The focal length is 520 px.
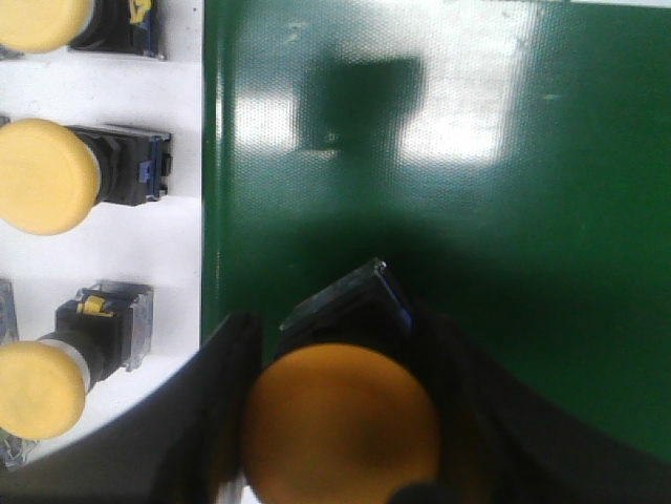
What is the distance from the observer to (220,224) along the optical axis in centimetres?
17.3

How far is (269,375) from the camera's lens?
0.311ft

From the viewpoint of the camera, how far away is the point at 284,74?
0.16 m

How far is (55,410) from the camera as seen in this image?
7.26 inches

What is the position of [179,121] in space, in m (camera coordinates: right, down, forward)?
(-0.071, -0.049, 0.235)

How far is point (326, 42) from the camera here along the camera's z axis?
157mm

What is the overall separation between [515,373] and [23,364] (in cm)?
16.9

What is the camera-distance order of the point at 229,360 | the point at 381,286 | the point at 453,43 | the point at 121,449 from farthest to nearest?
the point at 453,43 > the point at 381,286 > the point at 229,360 > the point at 121,449

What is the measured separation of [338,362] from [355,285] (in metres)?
0.04

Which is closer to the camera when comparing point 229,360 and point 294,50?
point 229,360

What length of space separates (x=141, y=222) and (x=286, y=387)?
0.18 meters

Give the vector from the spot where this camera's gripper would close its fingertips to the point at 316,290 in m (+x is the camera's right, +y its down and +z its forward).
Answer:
(-0.006, -0.013, 0.058)

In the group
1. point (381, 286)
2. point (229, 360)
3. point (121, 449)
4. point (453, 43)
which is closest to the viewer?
point (121, 449)

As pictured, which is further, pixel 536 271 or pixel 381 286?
pixel 536 271

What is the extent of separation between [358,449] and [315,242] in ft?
0.30

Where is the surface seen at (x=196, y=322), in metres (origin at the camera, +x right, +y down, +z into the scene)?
(-0.069, 0.045, 0.256)

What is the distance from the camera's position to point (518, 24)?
153 mm

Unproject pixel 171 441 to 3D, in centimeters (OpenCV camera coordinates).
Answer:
(-2.0, 2.6, 6.4)

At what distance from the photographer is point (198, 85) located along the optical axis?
0.758 feet

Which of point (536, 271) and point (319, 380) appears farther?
point (536, 271)

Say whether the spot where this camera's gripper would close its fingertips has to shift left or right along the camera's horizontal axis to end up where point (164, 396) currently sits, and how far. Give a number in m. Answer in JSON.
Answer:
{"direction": "left", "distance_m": 0.025}

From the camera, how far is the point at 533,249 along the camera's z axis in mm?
166

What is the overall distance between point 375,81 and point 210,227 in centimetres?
7.3

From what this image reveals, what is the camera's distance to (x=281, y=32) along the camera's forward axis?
0.517ft

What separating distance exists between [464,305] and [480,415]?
0.334 ft

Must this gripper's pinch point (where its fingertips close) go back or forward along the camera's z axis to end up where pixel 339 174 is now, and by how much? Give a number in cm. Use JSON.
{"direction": "forward", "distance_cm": 4.9}

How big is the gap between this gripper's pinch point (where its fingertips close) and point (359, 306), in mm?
17
